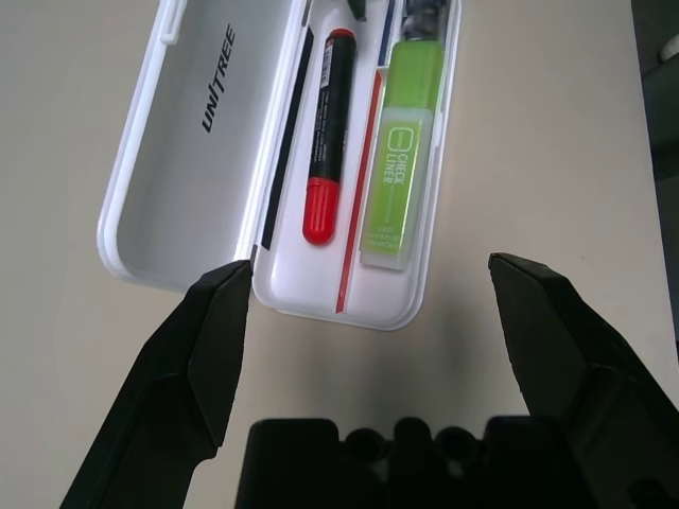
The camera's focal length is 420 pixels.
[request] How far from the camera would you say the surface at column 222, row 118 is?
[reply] Around 7.8 in.
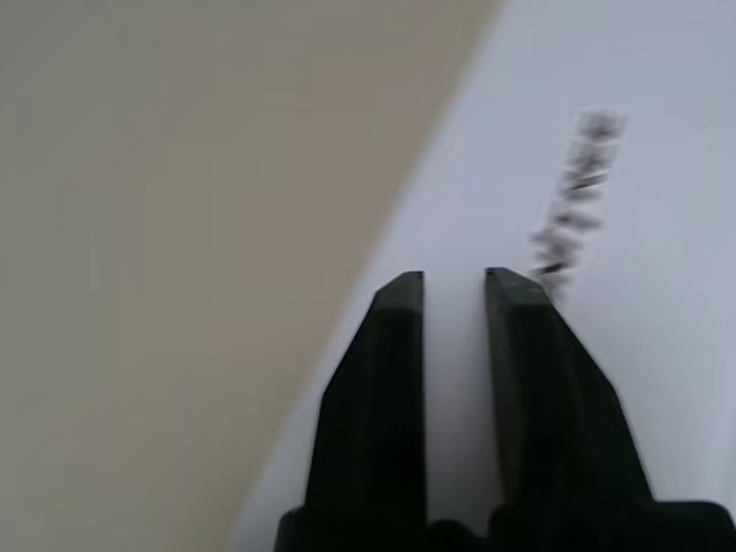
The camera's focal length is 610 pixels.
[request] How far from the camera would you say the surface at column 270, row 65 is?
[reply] Around 8.7 in.
